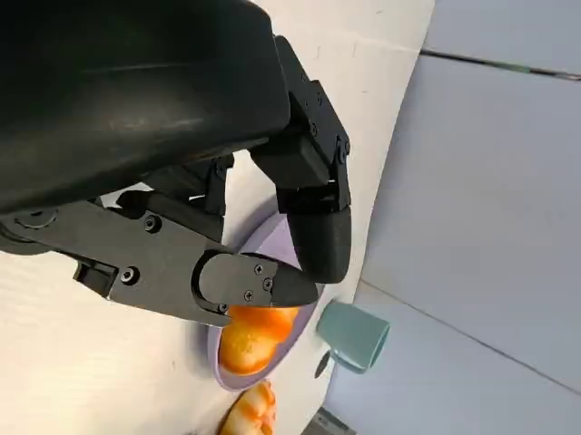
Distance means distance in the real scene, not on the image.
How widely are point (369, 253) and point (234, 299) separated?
0.549 meters

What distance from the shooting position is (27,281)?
15.2 cm

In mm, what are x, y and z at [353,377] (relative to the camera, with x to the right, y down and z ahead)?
(121, 331, 739)

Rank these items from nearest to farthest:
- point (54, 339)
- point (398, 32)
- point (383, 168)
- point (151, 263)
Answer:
point (151, 263), point (54, 339), point (398, 32), point (383, 168)

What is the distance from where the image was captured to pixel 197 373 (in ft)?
0.998

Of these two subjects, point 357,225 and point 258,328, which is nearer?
point 258,328

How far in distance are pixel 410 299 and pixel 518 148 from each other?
0.293 meters

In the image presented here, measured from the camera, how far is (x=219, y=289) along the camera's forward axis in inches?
4.23

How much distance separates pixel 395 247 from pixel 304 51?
1.370 feet

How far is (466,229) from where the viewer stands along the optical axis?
0.529 meters

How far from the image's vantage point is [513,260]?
1.647 ft

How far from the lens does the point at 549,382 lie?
20.29 inches

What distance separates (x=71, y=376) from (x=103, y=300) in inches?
1.77

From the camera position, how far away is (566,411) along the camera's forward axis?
51.2 centimetres

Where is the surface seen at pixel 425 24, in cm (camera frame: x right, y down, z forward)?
(17.4, -26.1, 47.4)

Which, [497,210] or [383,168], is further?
[383,168]

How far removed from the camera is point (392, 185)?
57.6 cm
